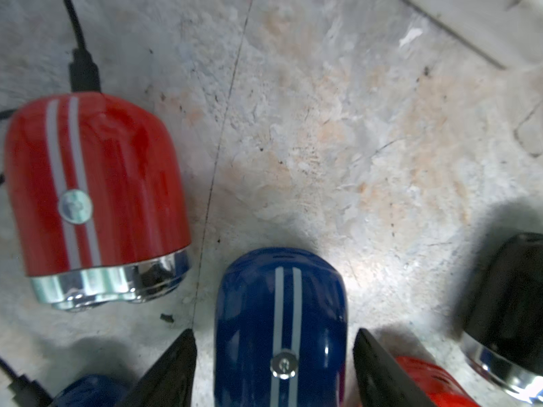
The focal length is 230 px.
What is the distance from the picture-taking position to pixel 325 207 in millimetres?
109

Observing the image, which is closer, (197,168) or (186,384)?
(186,384)

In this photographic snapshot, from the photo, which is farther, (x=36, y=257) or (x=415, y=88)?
(x=415, y=88)

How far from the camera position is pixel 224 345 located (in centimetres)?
8.5

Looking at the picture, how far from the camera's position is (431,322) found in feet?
0.389

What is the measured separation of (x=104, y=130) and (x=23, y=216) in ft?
0.125

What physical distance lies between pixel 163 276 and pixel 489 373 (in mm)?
143

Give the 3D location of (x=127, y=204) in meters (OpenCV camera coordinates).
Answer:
(-0.049, 0.000, 0.078)

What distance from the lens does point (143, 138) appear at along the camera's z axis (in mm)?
80

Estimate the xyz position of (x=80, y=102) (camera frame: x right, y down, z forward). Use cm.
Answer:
(-6.2, -3.1, 7.5)

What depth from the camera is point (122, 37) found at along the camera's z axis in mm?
97

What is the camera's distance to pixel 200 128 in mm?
102

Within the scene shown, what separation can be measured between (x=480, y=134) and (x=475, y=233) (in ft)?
0.149

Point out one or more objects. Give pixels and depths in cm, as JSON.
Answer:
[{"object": "red shaver", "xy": [94, 197], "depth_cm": 7.6}, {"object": "blue shaver", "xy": [280, 316], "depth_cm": 8.1}]

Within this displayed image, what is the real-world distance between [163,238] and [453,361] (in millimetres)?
160

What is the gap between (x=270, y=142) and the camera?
104 millimetres

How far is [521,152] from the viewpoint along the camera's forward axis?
4.34 inches
